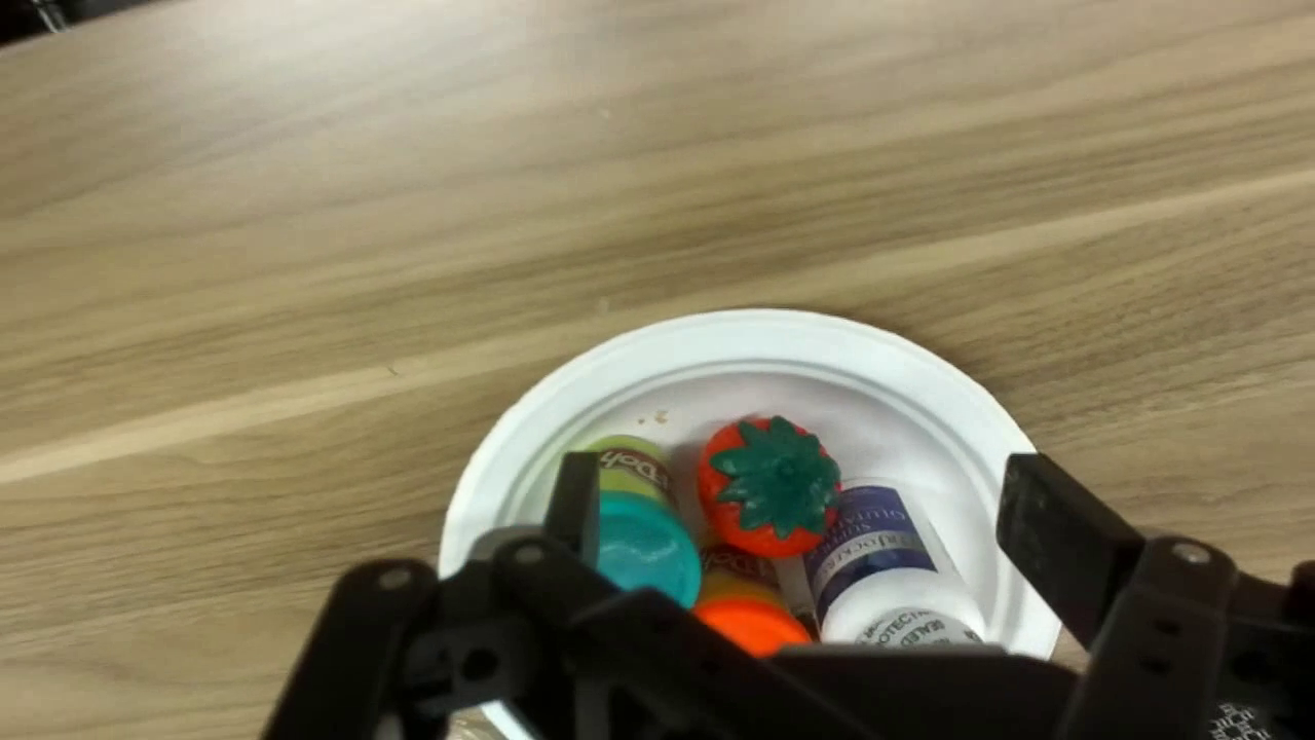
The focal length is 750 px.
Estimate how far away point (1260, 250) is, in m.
0.235
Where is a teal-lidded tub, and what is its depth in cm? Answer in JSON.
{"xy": [648, 550], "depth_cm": 21.8}
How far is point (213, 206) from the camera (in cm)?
23.7
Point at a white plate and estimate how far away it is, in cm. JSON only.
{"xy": [759, 327], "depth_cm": 22.9}
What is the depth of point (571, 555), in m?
0.115
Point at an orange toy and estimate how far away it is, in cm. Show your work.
Location: (723, 514)
Endpoints: (699, 496), (840, 479)
Size in the image = √((840 - 699)² + (496 - 479)²) = 142 px
Real size ≈ 4.4 cm
Depth = focal length × real size / size in the image = 750 × 4.4 / 142 = 23.2 cm
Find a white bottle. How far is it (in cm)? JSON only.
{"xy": [888, 592], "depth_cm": 20.7}
